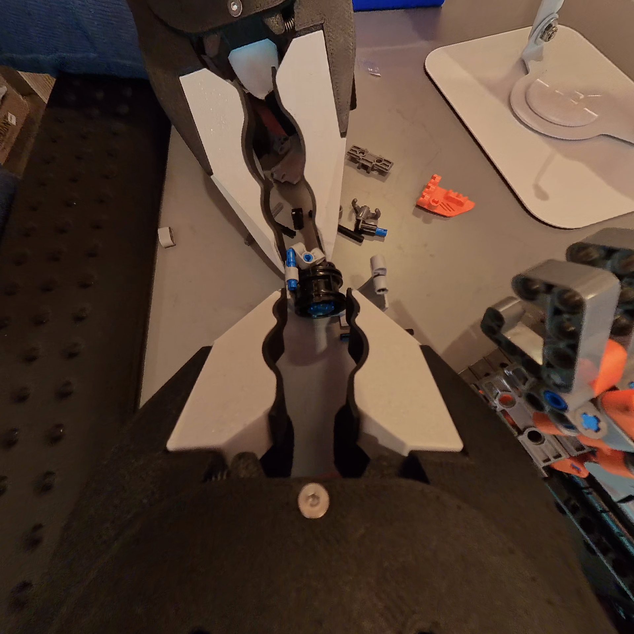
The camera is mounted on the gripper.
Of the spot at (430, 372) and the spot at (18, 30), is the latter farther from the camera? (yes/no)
yes
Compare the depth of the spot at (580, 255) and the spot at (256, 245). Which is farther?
the spot at (256, 245)
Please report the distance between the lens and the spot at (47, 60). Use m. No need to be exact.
roughly 0.21 metres
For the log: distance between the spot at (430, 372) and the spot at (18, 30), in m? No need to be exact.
roughly 0.35 metres
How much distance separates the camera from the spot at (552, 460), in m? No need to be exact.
roughly 0.10 metres
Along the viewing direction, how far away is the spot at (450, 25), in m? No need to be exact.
roughly 0.28 metres
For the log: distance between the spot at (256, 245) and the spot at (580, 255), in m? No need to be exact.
roughly 0.18 metres
